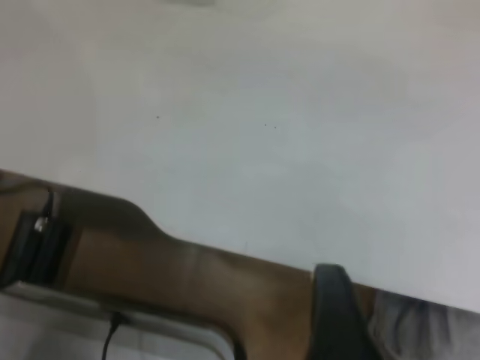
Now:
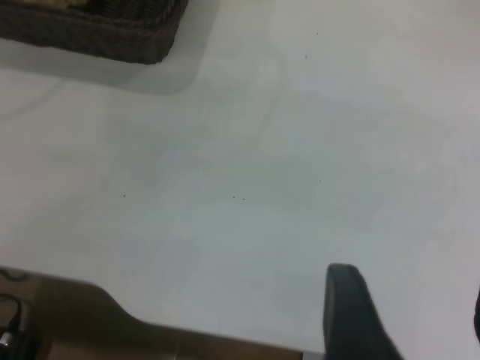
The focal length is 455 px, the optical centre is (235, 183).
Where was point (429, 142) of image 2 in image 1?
[476, 74]
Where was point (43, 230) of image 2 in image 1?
[79, 148]
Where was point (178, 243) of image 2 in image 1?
[209, 168]
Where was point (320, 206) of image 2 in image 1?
[353, 138]
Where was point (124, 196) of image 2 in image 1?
[157, 117]
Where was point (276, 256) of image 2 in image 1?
[304, 186]
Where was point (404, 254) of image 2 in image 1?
[432, 191]
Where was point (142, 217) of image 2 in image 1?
[175, 140]
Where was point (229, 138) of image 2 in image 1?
[264, 60]
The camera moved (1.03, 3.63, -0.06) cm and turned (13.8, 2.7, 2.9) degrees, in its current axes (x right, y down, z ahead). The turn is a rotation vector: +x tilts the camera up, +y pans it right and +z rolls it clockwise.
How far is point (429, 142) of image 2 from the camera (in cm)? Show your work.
Same point in image 1: (476, 74)
Lens distortion: small
Without the rotation = (476, 74) rotated by (-13.8, -2.7, -2.9) degrees = (440, 176)
Parallax in y = 176 - 142 = 34 px
Pixels from centre = 176 - 183 = -7 px
Depth = (focal length * move down - pixels from centre * move ahead) / parallax = (455 * 3.63 - (-7) * (-0.06)) / 34 = (1651.65 - 0.42) / 34 = 1651.23 / 34 = 48.6 cm
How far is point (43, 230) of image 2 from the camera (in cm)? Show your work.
Same point in image 1: (79, 148)
Lens distortion: small
Without the rotation = (79, 148) rotated by (-13.8, -2.7, -2.9) degrees = (54, 267)
Parallax in y = 267 - 230 = 37 px
Pixels from centre = 267 - 183 = 84 px
Depth = (focal length * move down - pixels from centre * move ahead) / parallax = (455 * 3.63 - 84 * (-0.06)) / 37 = (1651.65 - (-5.04)) / 37 = 1656.69 / 37 = 44.8 cm
